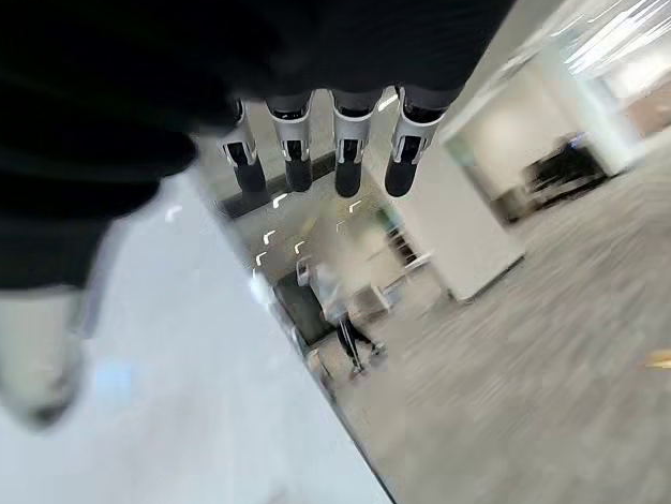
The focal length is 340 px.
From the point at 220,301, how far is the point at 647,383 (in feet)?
5.050

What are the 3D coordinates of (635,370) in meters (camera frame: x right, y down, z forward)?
(1.157, 0.460, 1.333)

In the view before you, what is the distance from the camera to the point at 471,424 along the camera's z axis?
1.582 meters

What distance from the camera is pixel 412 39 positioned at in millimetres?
69

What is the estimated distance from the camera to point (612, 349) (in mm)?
1518

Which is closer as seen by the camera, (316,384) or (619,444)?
(316,384)

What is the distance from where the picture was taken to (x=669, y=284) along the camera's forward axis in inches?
67.21

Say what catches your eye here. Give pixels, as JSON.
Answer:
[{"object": "person", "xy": [343, 316]}]

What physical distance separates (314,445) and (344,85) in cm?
56.3

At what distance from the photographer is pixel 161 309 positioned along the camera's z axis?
527mm

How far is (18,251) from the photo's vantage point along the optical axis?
0.092 metres

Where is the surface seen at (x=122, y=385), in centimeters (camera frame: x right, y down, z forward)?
(-31.1, 19.5, 47.2)

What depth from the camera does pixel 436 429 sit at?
1688 mm

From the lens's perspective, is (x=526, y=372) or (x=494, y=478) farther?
(x=526, y=372)

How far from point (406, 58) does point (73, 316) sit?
0.385 meters

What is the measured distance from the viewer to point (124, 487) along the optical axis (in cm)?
42.9

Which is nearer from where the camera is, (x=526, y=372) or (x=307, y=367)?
(x=307, y=367)

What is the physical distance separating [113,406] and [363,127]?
1.738ft
